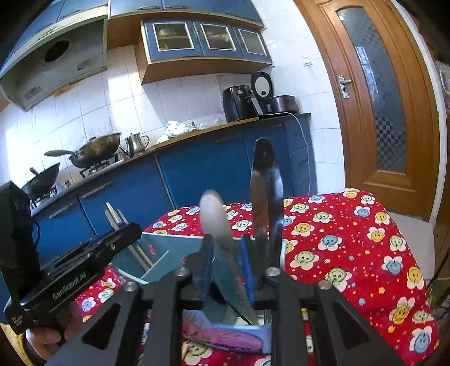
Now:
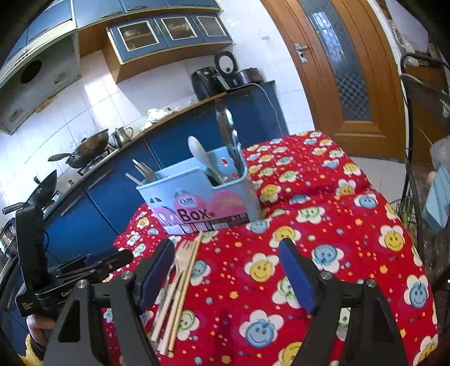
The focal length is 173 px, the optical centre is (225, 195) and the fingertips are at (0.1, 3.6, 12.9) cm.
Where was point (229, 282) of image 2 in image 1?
out of view
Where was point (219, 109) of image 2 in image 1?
[257, 167]
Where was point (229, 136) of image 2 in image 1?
[269, 221]
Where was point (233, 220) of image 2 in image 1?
[238, 349]
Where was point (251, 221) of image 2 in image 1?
[264, 355]
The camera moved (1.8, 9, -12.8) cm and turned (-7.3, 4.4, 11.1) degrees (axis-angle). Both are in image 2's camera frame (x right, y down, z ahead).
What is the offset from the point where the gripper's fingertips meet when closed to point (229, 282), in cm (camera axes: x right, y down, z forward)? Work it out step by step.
In image 1: out of view, so can't triangulate
Depth by eye ≈ 18.1 cm
Right of the camera ≈ 0.4 cm
Down from the camera ≈ 10.0 cm
Offset = (right, down, depth) − fingertips = (0.4, 10.0, 18.1) − (0.1, 3.6, 12.9) = (0.3, 6.4, 5.2) cm
Would closing now pinch that exact spot? no
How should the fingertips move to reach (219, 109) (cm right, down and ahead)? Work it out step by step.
In image 1: (257, 167)
Lens distortion: too large to triangulate
Depth by eye ≈ 23.1 cm
Right of the camera ≈ -1.0 cm
Down from the camera ≈ -12.5 cm
Offset = (right, down, depth) − fingertips = (-1.0, -12.5, 23.1) − (0.1, 3.6, 12.9) = (-1.1, -16.1, 10.2) cm
Would closing now pinch that exact spot? no
